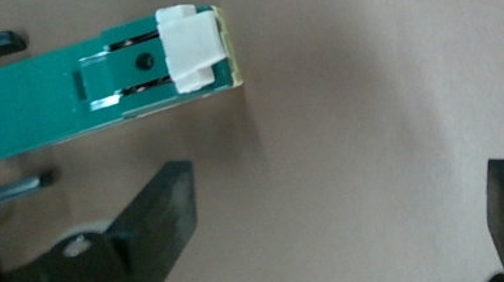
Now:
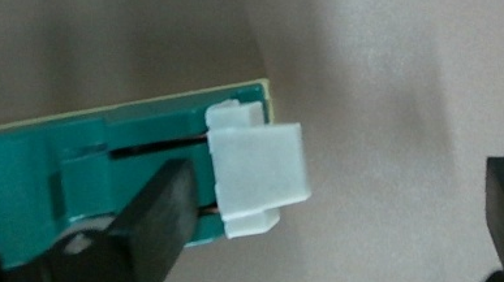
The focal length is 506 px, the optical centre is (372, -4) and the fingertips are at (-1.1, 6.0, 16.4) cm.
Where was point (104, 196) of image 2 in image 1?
[108, 84]
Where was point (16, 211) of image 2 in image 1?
[55, 101]
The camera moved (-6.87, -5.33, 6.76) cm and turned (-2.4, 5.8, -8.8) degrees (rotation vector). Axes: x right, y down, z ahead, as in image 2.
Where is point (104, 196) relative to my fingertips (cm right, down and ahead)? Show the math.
In image 1: (108, 84)
Lens distortion: small
With the camera's turn undone = (108, 84) rotated by (2.4, -5.8, 8.8) degrees = (31, 19)
Disparity in y = 19 - 196 = -177 px
Pixels from centre = 19 - (-4) = 23 px
Depth = (focal length * move down - pixels from centre * move ahead) / disparity = (506 * (-5.33) - 23 * 6.76) / (-177) = (-2696.98 - 155.48) / (-177) = -2852.46 / (-177) = 16.1 cm
Right of the camera: about -8.6 cm
Down from the camera: about 6.5 cm
Offset = (right, down, depth) - fingertips = (-8.6, 6.5, 16.1) - (-1.1, 6.0, 16.4) = (-7.5, 0.5, -0.3) cm
Between the fingers? no
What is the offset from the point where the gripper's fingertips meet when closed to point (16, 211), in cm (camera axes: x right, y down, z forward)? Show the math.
In image 1: (55, 101)
Lens distortion: small
With the camera's turn undone = (55, 101) rotated by (2.4, -5.8, 8.8) degrees = (-31, 29)
Disparity in y = 29 - 211 = -182 px
Pixels from centre = 29 - (-4) = 33 px
Depth = (focal length * move down - pixels from centre * move ahead) / disparity = (506 * (-5.33) - 33 * 6.76) / (-182) = (-2696.98 - 223.08) / (-182) = -2920.06 / (-182) = 16.0 cm
Right of the camera: about -11.4 cm
Down from the camera: about 6.9 cm
Offset = (right, down, depth) - fingertips = (-11.4, 6.9, 16.0) - (-1.1, 6.0, 16.4) = (-10.3, 0.9, -0.4) cm
Between the fingers? no
